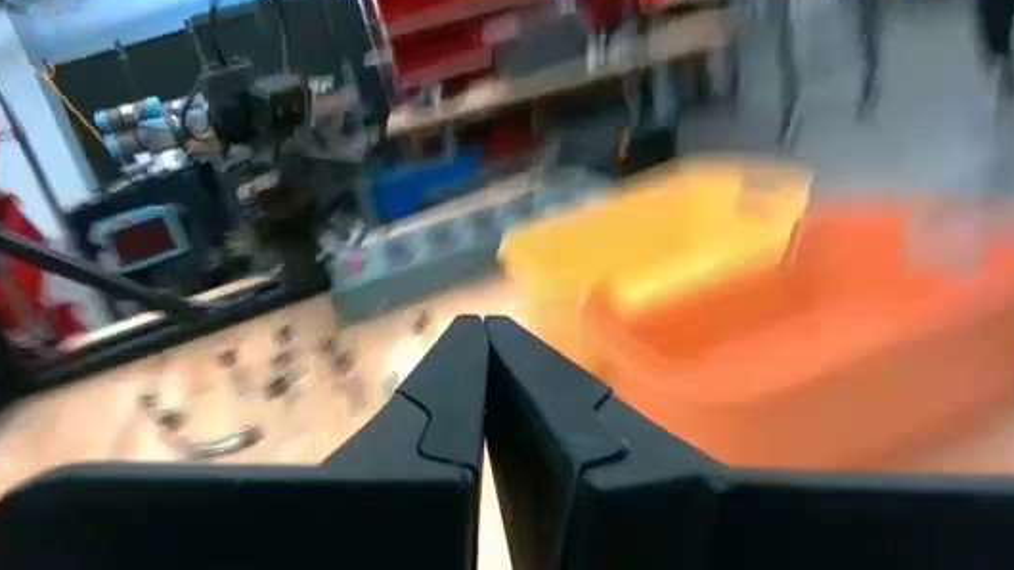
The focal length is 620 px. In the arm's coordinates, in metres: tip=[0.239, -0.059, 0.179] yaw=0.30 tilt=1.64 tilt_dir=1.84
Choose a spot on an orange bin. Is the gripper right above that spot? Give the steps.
Orange bin: at (825, 360)
Where the gripper would land: below the picture
Gap right in the picture ≈ 0.122 m
Gap up in the picture ≈ 0.133 m
Picture right, in the arm's axes = (cos(yaw), sin(yaw)) = (cos(0.30), sin(0.30)) = (0.955, 0.296)
Picture up, in the arm's axes = (-sin(yaw), cos(yaw)) = (-0.296, 0.955)
Move = gap right × picture right + gap up × picture up = 0.122 × (0.955, 0.296) + 0.133 × (-0.296, 0.955) = (0.077, 0.163) m
Goal = tip + move = (0.239, -0.059) + (0.077, 0.163) = (0.316, 0.104) m
Length of the move = √(0.077² + 0.163²) = 0.180 m
Lined up (within 0.02 m)? 0.180 ≥ 0.02, so no
